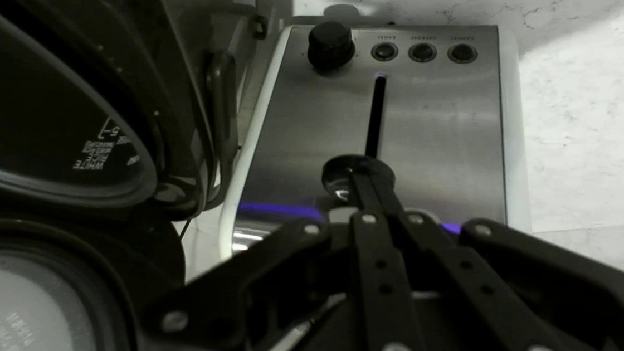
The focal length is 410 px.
What's the minimum gripper opening that fits around the black dial near x=332, y=49?
a. 2.8cm
b. 4.5cm
a.
What's the depth of the black dial near x=332, y=49 in this frame?
a. 24.7cm
b. 13.9cm
a.
